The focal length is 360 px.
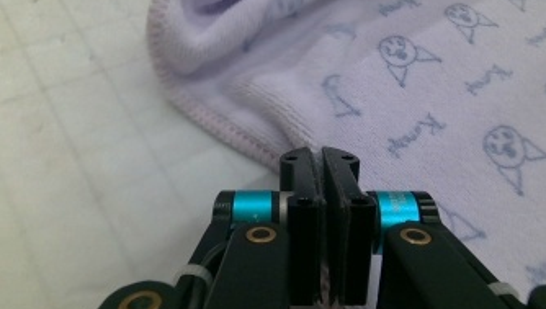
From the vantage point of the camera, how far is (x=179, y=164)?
0.115 meters

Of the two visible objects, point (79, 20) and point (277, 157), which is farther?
point (79, 20)

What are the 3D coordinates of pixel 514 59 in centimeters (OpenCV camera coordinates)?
(11.9, -4.7, 17.2)

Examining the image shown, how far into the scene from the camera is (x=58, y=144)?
0.367ft

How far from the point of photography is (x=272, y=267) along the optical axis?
60 millimetres

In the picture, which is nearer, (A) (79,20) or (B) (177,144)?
(B) (177,144)

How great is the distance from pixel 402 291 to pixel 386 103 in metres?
0.087

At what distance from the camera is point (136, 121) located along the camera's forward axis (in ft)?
0.396

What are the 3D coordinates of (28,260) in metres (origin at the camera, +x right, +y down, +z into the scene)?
(-0.064, 0.028, 0.093)

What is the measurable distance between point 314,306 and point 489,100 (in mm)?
125

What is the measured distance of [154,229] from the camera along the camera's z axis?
0.102 metres

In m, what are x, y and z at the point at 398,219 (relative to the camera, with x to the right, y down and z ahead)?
(0.027, 0.014, 0.077)

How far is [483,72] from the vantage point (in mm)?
163

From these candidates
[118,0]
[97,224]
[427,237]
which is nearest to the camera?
[427,237]

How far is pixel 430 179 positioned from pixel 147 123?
0.096 meters

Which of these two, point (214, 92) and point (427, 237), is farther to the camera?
point (214, 92)

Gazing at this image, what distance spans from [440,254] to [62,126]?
114 millimetres

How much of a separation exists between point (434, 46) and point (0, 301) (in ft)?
0.606

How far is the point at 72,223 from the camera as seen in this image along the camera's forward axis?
10.0 cm

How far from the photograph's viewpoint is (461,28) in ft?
0.579

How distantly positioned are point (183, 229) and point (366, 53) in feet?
0.347

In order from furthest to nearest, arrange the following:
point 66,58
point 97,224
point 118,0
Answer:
point 118,0 > point 66,58 > point 97,224

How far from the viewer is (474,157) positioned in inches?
5.06
